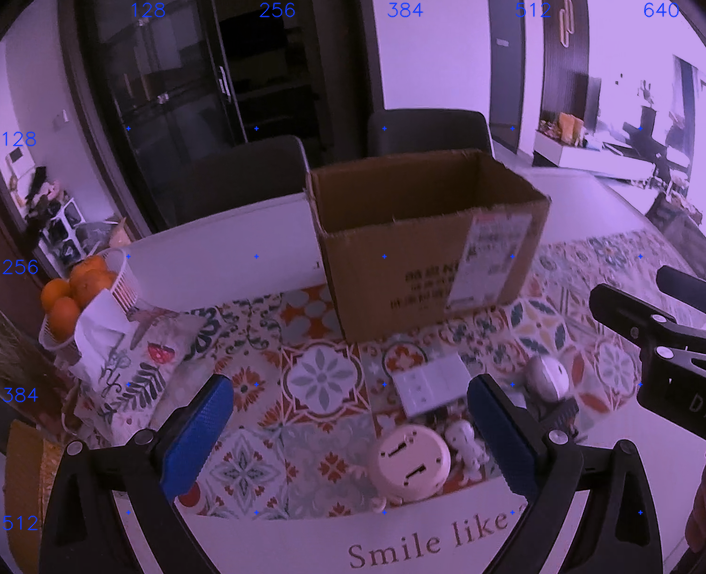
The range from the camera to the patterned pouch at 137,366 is 11 in.
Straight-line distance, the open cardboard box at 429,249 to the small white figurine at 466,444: 7 in.
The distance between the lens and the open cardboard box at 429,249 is 10 in.
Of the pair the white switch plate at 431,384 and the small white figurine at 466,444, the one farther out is the white switch plate.
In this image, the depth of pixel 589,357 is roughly 11 in.
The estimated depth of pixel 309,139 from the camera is 115 in.
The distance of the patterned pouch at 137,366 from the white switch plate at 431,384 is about 13 in.
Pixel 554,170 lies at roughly 24 in from the camera.
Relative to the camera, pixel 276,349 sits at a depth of 13 in.
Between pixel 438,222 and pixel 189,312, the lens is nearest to pixel 438,222.
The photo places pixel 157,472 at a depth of 2 in.
